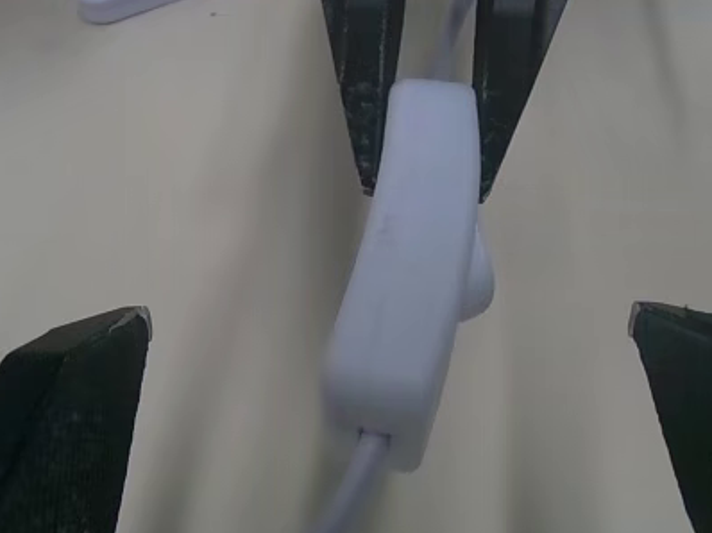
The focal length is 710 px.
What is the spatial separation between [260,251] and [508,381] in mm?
81

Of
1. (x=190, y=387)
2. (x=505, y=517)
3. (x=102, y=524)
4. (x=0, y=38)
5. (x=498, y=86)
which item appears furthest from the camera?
(x=0, y=38)

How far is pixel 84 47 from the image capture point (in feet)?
0.950

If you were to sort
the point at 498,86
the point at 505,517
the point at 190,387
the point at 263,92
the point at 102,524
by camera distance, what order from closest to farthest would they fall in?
the point at 102,524 < the point at 498,86 < the point at 505,517 < the point at 190,387 < the point at 263,92

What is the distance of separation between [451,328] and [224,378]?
11.0cm

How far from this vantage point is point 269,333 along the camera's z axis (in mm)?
191

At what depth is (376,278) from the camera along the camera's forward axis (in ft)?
0.288

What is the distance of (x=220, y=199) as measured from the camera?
224mm

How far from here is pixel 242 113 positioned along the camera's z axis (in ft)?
0.815

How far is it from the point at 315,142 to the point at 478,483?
0.123 meters

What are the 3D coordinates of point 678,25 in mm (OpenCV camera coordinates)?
(111, -83, 244)

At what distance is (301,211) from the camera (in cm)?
21.6

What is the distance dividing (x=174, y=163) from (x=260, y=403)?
99mm

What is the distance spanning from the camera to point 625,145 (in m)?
0.215

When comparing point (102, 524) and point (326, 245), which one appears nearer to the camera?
point (102, 524)

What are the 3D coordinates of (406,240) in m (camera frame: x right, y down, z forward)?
(0.006, -0.003, 0.090)

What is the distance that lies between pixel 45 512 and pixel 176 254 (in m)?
0.150

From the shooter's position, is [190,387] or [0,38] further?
[0,38]

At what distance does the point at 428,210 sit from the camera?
93 mm

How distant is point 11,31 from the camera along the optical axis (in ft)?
0.996

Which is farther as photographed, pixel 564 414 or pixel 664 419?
pixel 564 414

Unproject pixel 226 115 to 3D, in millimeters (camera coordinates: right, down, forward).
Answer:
(-46, -54, 249)
